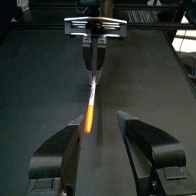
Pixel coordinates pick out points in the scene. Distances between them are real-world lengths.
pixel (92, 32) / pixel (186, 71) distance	39 cm
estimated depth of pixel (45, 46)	50 cm
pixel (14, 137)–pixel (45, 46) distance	30 cm
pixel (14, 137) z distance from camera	31 cm
